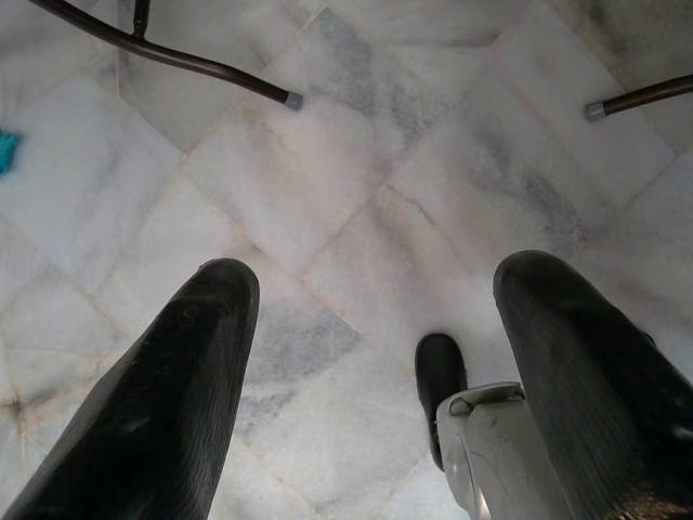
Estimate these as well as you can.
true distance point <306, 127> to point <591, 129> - 426 millimetres
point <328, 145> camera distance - 680 millimetres
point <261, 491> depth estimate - 649 millimetres
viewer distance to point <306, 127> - 686 millimetres
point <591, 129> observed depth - 645 millimetres
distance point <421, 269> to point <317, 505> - 376 millimetres
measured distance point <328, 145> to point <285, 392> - 381 millimetres
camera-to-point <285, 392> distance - 655 millimetres
